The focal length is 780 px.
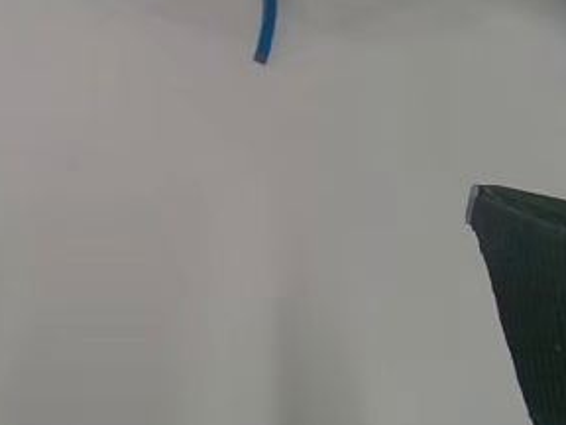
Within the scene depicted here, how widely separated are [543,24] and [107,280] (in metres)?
0.23

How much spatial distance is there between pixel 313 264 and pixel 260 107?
0.08 m

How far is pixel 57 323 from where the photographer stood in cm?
20.3

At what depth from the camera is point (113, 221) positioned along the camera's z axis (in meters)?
0.23

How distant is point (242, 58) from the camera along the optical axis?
306 mm

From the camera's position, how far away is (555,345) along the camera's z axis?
0.09 m

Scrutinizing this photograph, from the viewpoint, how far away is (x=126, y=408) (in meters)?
0.19

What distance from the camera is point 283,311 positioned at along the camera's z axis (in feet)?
0.72

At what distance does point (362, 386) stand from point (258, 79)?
0.439 feet

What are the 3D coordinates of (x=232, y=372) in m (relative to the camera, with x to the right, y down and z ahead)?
(-0.013, 0.041, 0.202)

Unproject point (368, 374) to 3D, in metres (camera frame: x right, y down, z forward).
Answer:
(0.021, 0.041, 0.209)

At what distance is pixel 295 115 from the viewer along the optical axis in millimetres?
285

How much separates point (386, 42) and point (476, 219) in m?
0.23

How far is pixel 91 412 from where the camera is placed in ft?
0.61

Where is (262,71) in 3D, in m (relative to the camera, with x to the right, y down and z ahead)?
(-0.008, -0.055, 0.301)

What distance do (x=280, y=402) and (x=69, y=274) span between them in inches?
2.65

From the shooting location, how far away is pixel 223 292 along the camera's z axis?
0.721ft
